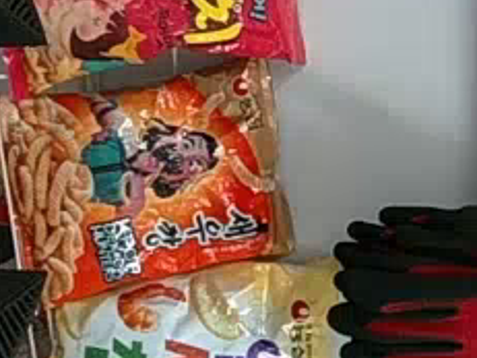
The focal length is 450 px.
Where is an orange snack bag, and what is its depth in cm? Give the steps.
Location: (141, 166)
Edges: (17, 203), (275, 164)
Size in pixels = √((275 − 17)² + (203 − 164)²) = 261 px
Actual size ≈ 19.8 cm
Depth = focal length × actual size / size in pixels = 450 × 19.8 / 261 = 34.1 cm
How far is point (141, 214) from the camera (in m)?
0.338
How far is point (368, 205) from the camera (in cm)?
36.7
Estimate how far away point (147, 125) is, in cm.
33.7
